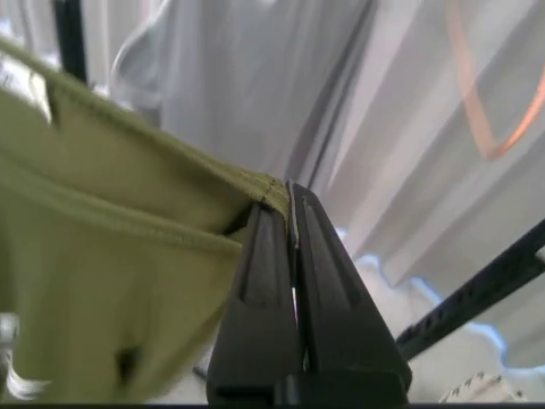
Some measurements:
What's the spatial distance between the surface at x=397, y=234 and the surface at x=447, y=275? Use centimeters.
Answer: 21.2 centimeters
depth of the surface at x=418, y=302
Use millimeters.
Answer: 1292 millimeters
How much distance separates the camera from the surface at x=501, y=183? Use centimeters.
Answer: 98.3 centimeters
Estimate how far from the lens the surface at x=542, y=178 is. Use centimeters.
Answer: 93.4 centimeters
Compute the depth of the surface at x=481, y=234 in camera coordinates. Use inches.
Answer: 42.7 inches
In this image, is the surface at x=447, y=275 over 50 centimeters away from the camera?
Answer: yes
